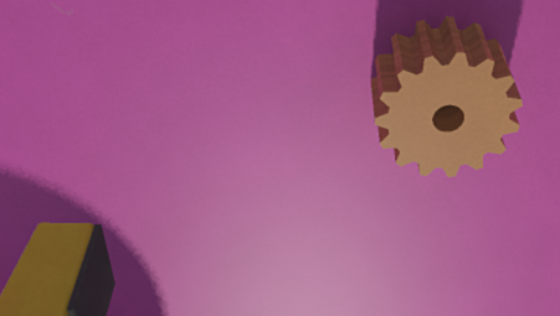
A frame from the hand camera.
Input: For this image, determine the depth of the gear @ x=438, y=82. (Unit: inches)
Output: About 6.1 in
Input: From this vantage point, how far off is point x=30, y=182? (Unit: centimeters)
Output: About 19.4 cm
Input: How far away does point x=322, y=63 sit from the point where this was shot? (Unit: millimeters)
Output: About 172 mm
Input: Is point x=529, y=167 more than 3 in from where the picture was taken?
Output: Yes
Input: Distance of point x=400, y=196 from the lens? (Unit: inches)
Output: About 7.6 in
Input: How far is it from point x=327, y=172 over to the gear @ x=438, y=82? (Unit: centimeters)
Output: About 4.4 cm
